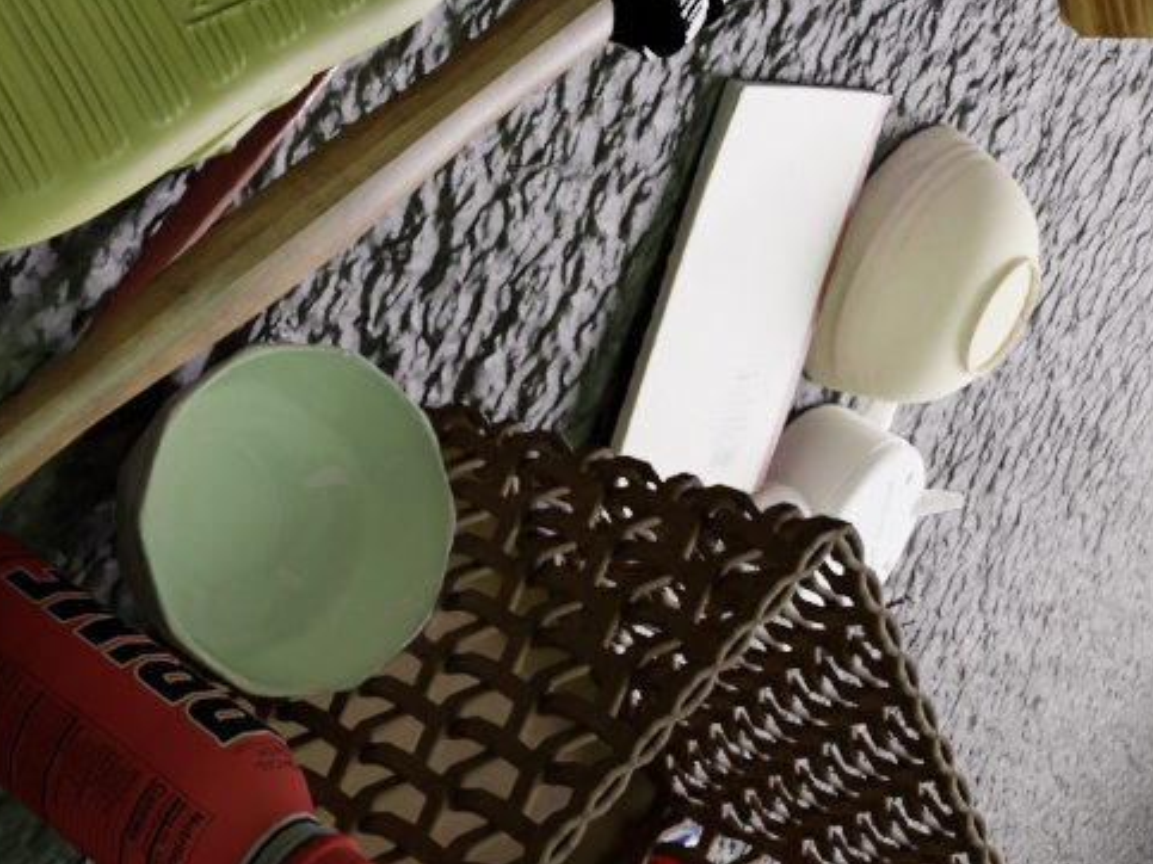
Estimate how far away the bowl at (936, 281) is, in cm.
113.0
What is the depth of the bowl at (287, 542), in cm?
73.3
